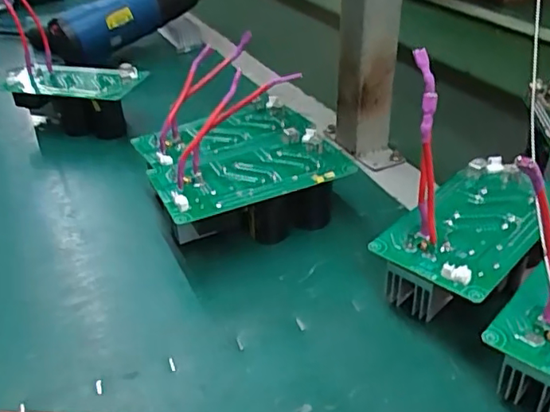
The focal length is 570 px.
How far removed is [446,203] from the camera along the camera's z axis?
41.5 centimetres

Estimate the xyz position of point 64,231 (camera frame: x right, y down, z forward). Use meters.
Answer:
(-0.182, 0.022, 0.486)

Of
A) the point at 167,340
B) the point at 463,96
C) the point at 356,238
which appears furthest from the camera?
the point at 463,96

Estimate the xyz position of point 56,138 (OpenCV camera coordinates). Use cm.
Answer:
(-24.1, -7.4, 62.4)

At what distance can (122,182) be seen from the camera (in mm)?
545

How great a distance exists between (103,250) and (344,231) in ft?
0.654

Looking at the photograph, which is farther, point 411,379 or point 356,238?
point 356,238

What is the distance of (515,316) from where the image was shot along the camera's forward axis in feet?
1.074

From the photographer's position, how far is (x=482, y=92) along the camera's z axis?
0.733 meters

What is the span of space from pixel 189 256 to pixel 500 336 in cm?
24.0

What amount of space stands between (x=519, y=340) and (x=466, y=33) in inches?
29.47

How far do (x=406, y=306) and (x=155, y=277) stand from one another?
187 mm

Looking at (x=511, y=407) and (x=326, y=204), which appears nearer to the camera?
(x=511, y=407)

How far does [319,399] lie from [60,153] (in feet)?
1.327

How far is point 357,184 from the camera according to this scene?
53.7cm

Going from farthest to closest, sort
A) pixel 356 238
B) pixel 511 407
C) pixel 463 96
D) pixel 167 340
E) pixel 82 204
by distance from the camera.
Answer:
pixel 463 96
pixel 82 204
pixel 356 238
pixel 167 340
pixel 511 407

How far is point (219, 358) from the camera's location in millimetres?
370

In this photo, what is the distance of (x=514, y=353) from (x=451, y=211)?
126mm

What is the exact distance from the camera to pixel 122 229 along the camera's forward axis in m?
0.484

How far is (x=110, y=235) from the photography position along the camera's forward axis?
479mm

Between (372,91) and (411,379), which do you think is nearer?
(411,379)

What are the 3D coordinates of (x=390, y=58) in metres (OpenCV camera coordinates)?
(0.109, -0.140, 0.543)

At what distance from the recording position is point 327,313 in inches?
15.87
